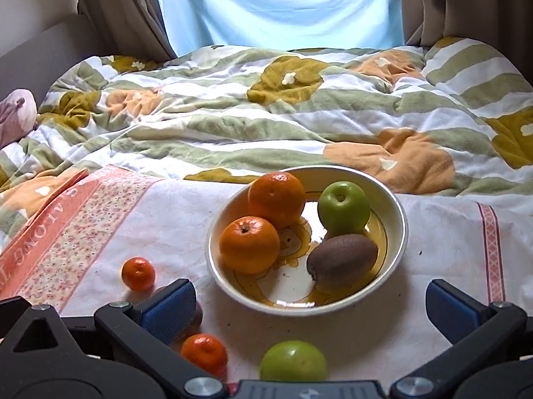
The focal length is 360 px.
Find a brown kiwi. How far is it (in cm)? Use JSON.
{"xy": [341, 261], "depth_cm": 30.8}
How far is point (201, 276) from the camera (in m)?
0.369
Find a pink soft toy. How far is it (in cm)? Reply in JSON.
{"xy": [13, 117], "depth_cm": 93.4}
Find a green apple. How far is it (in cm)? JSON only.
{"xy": [290, 361], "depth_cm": 23.5}
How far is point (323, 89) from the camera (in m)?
0.946
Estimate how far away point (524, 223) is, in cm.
34.7
